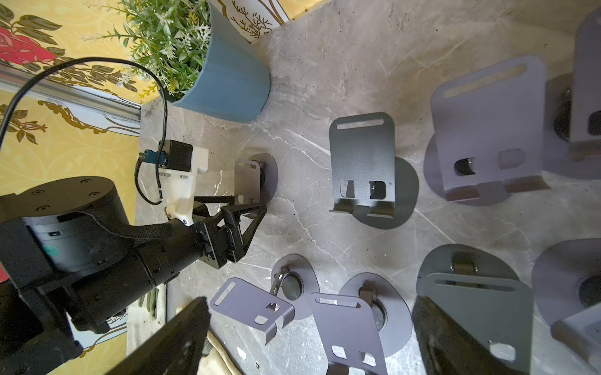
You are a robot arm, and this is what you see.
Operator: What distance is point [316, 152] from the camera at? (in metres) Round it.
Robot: It's roughly 0.31 metres from the lens.
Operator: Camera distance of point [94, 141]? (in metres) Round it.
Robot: 0.58 metres.
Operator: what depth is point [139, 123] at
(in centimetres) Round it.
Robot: The camera is 67 centimetres from point [139, 123].
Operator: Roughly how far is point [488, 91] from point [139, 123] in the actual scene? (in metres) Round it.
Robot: About 0.85 metres.
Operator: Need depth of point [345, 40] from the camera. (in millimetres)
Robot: The camera is 299 millimetres from point [345, 40].
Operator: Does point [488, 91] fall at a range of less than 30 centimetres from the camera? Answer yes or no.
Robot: yes
